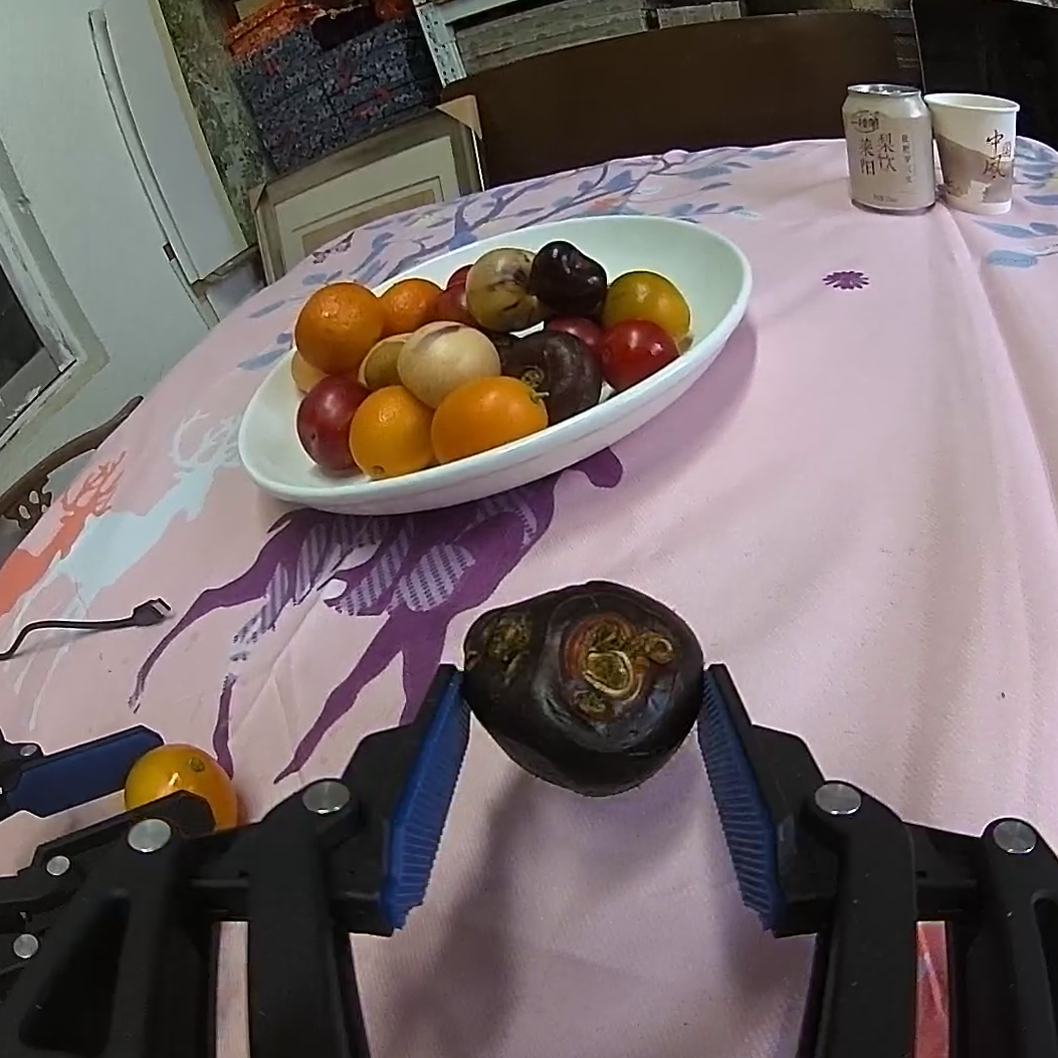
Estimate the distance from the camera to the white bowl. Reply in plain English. The white bowl appears at a camera distance of 11.6 inches.
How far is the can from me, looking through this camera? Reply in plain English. Along the camera's viewing axis, the can is 12.1 inches out.
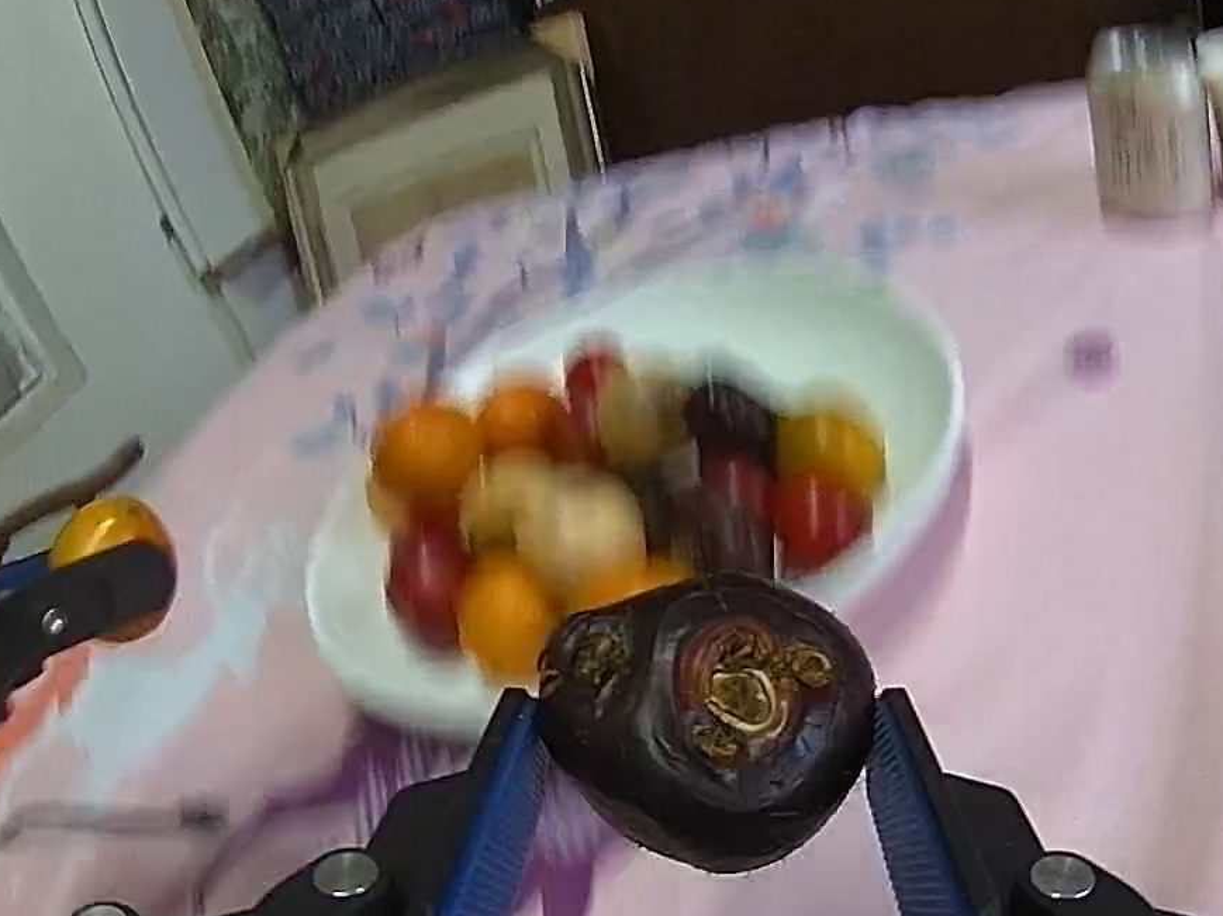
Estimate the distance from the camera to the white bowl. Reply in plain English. The white bowl appears at a camera distance of 14.8 inches.
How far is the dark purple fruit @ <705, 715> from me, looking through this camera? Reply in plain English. Along the camera's viewing axis, the dark purple fruit @ <705, 715> is 4.2 inches out.
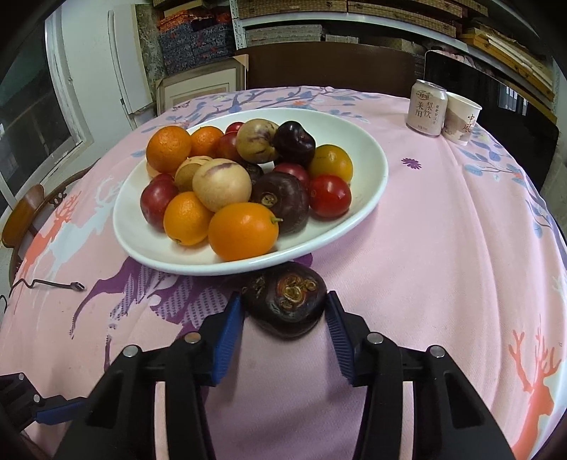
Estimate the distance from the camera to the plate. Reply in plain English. The plate appears at a camera distance of 5.5 inches.
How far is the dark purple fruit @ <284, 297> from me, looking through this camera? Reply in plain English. Along the camera's viewing axis, the dark purple fruit @ <284, 297> is 4.3 inches out.
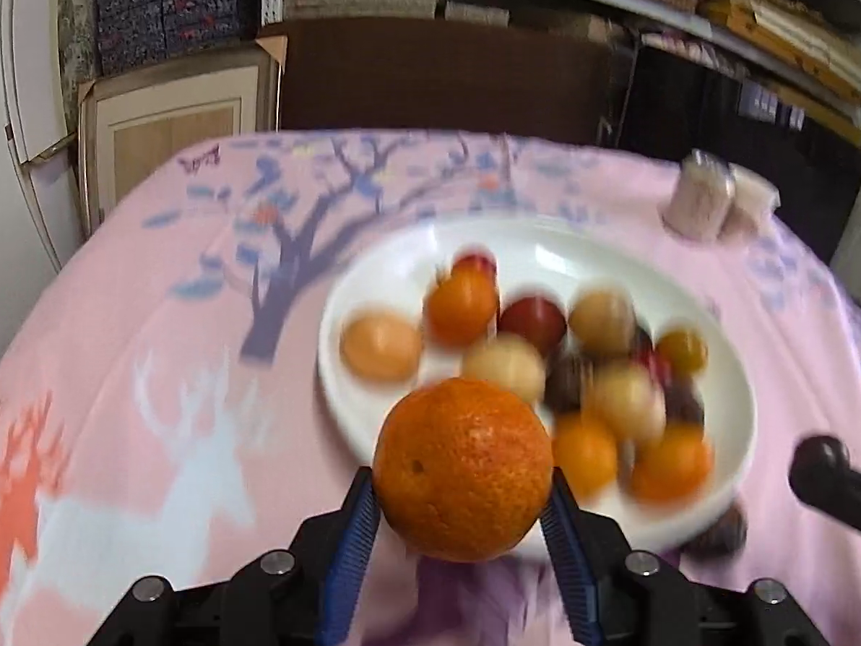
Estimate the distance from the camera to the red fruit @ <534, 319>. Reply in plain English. The red fruit @ <534, 319> appears at a camera distance of 9.4 inches.
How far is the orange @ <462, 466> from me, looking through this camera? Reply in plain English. Along the camera's viewing axis, the orange @ <462, 466> is 3.7 inches out.
